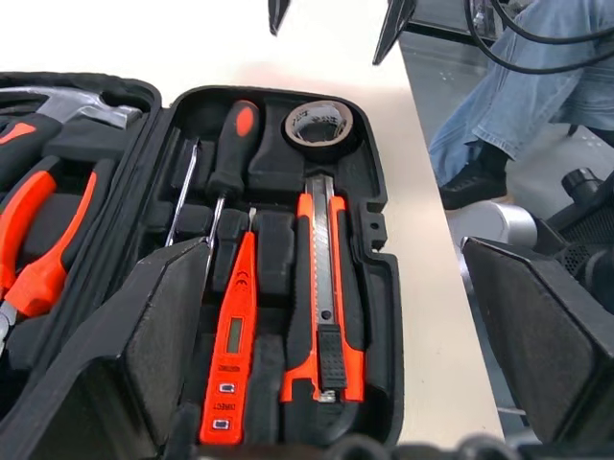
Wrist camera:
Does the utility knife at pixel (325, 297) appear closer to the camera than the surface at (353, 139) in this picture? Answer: Yes.
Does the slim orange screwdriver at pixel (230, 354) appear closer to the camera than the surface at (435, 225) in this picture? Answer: Yes.
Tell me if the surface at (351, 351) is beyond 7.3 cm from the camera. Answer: Yes.
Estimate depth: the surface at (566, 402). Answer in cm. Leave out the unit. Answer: 6.5
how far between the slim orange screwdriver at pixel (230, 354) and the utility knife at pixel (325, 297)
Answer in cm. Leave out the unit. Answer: 5.4
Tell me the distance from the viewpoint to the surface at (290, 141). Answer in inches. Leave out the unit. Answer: 10.3
